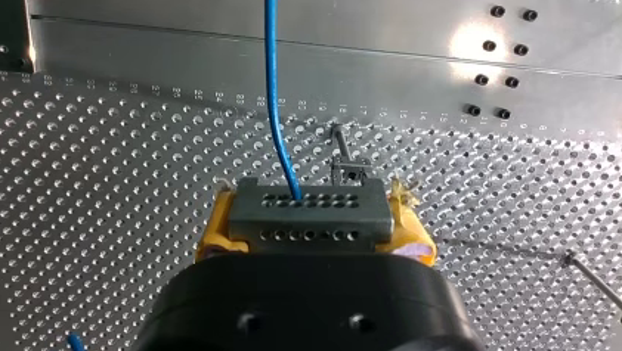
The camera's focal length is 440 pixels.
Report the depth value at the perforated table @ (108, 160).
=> 0.476m
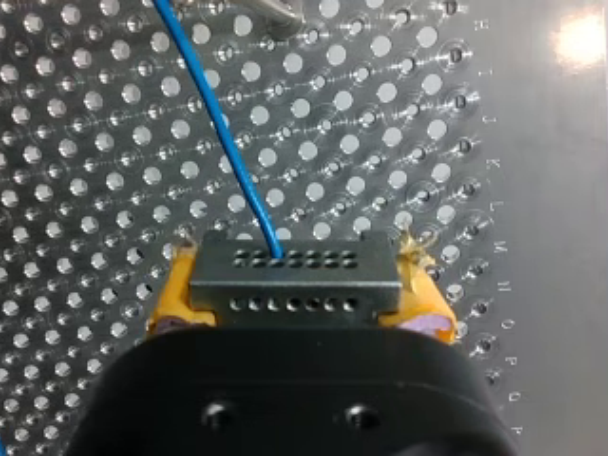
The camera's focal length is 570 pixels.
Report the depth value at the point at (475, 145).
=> 0.292m
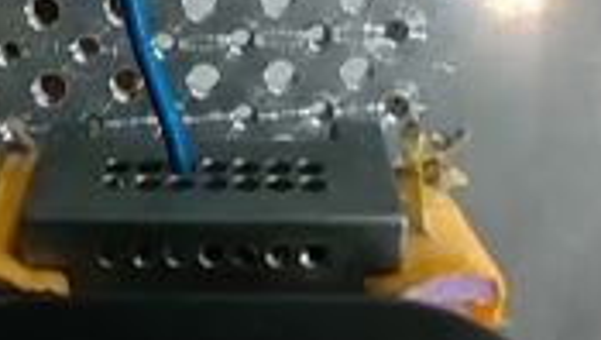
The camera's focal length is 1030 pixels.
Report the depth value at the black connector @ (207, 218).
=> 0.116m
